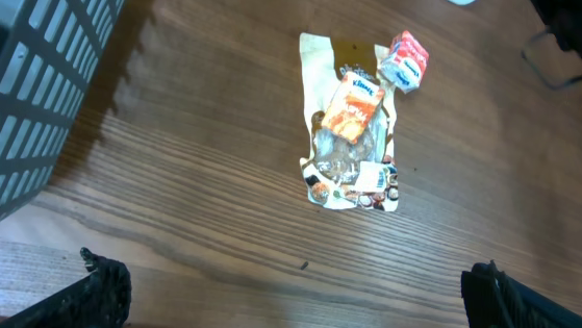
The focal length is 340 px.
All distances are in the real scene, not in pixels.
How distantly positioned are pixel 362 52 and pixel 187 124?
25.0cm

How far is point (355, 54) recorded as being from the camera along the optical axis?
453 mm

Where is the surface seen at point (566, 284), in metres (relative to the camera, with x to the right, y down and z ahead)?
(0.509, 0.223, 0.604)

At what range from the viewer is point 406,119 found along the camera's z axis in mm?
490

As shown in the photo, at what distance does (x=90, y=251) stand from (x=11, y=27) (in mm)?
281

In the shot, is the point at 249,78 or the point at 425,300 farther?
the point at 425,300

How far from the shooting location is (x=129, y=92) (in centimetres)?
37.7

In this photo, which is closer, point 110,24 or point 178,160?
point 110,24

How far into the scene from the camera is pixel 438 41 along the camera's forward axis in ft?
1.660

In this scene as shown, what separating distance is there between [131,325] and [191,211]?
0.141m

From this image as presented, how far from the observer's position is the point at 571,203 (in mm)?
605

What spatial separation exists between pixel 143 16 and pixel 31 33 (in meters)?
0.232

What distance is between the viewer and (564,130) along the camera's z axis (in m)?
0.596

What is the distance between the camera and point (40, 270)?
1.162 ft

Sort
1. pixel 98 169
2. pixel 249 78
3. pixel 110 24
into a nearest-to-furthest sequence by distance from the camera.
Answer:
pixel 110 24 < pixel 98 169 < pixel 249 78

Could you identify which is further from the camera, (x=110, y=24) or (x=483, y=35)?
(x=483, y=35)

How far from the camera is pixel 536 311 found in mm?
66

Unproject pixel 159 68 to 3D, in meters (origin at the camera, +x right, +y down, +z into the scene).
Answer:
(-0.149, -0.109, 0.387)

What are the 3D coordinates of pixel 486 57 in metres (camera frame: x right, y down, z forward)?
(0.318, -0.172, 0.536)

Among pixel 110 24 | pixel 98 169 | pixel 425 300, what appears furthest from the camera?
pixel 425 300

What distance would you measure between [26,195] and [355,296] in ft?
1.297

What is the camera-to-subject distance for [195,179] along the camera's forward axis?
400 millimetres

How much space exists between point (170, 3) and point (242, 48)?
0.306 feet
